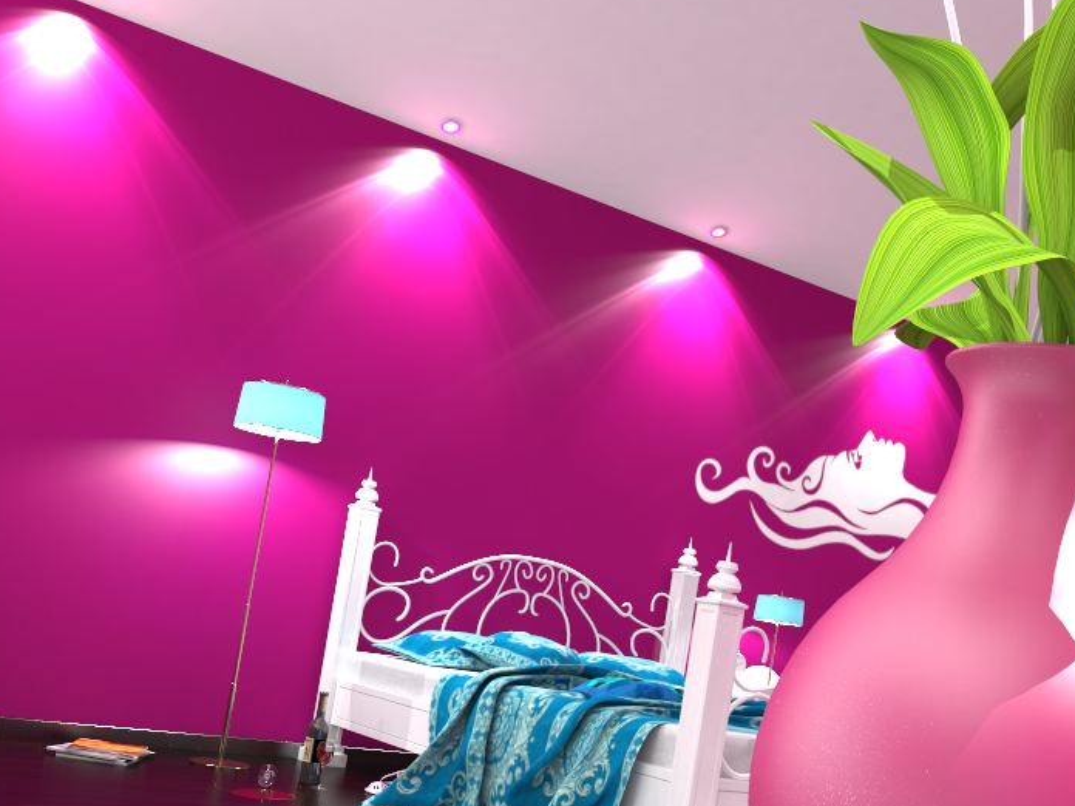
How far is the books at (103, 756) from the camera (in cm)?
450.8
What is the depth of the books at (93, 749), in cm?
449.2
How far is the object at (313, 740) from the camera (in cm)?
464.8
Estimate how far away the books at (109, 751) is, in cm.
450.2
